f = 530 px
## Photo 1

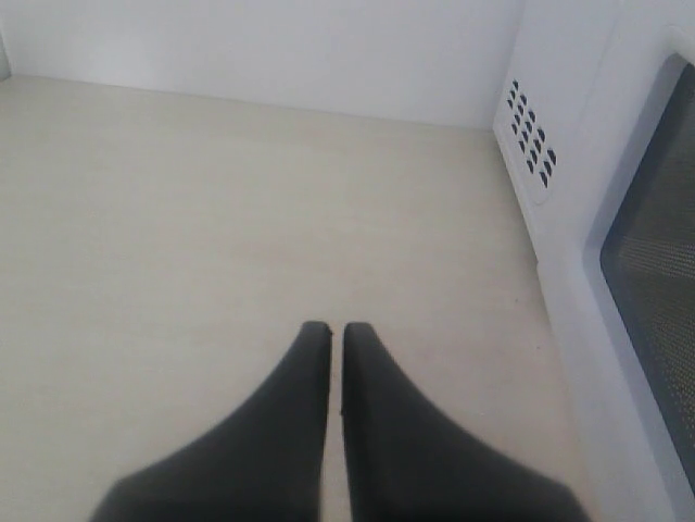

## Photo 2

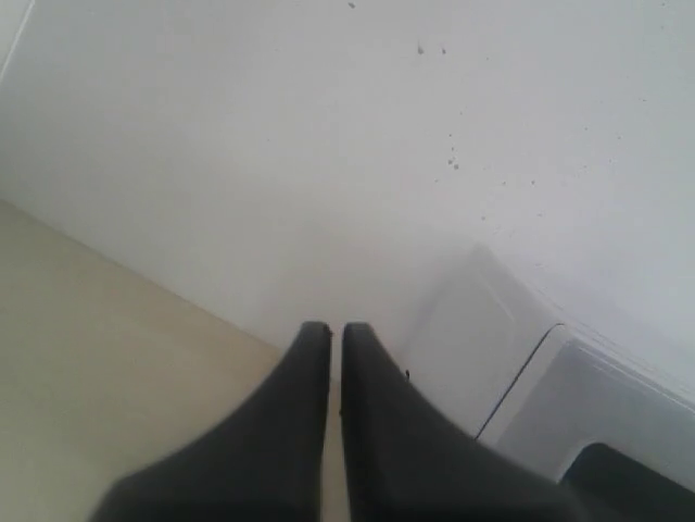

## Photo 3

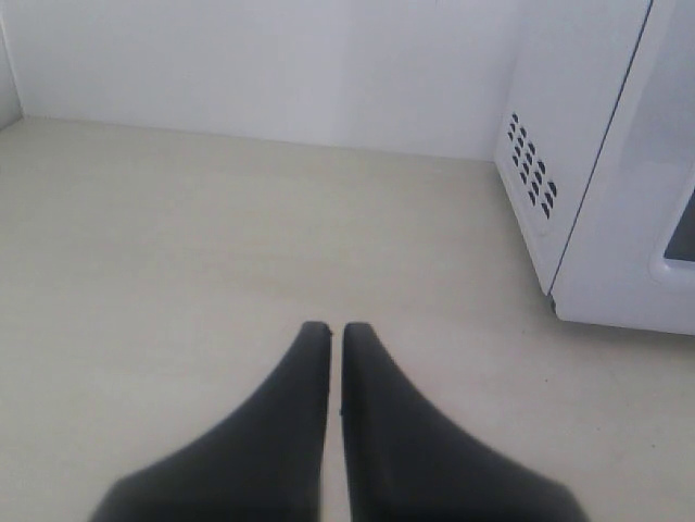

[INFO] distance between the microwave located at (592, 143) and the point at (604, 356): 16cm.
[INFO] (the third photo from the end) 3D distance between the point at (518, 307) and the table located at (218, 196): 28cm.
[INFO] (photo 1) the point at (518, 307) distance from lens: 41cm.
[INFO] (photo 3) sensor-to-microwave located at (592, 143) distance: 35cm.
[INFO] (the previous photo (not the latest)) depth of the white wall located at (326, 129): 64cm.
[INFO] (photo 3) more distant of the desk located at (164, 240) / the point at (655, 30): The desk located at (164, 240).
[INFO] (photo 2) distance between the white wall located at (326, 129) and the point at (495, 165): 20cm.
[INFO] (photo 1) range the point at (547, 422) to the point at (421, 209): 24cm.
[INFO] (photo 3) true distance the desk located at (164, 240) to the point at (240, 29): 27cm.
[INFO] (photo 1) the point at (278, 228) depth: 46cm.
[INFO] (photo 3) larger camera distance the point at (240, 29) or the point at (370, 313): The point at (240, 29).
